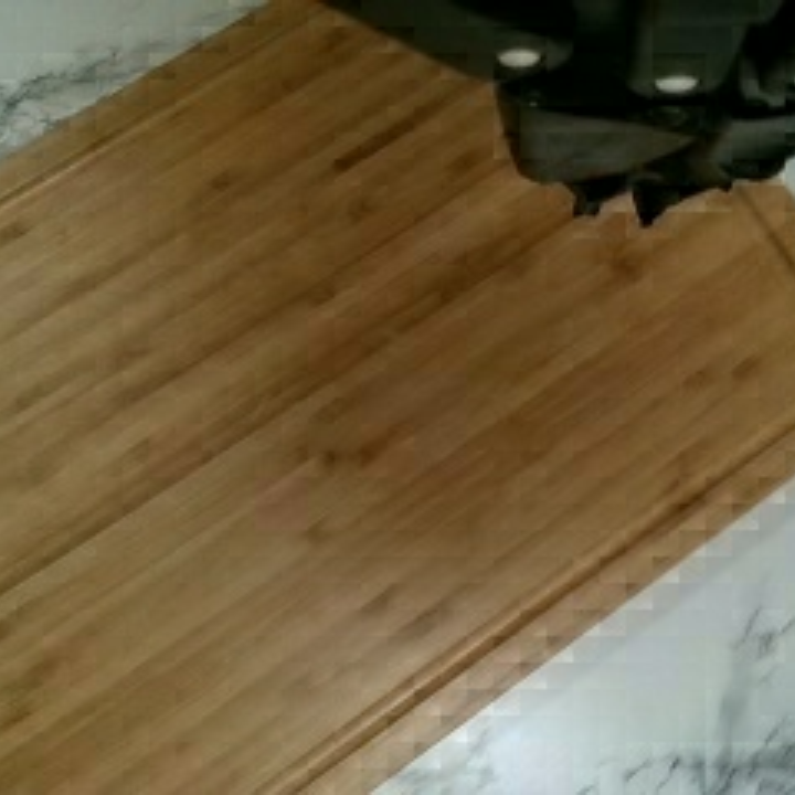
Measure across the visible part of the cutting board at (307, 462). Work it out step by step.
Actual span ~ 29.5 cm
Edge pixels: (95, 110), (463, 719)
Span in the image = sqrt((463 - 95)**2 + (719 - 110)**2) = 712 px
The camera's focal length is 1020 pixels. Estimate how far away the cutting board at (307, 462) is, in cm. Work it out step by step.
Distance from the camera = focal length * actual span / span in the image = 1020 * 29.5 / 712 = 42.3 cm
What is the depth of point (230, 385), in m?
0.407
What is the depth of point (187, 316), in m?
0.415
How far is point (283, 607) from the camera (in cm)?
38.3
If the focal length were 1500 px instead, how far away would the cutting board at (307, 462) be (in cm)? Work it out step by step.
Distance from the camera = focal length * actual span / span in the image = 1500 * 29.5 / 712 = 62.1 cm
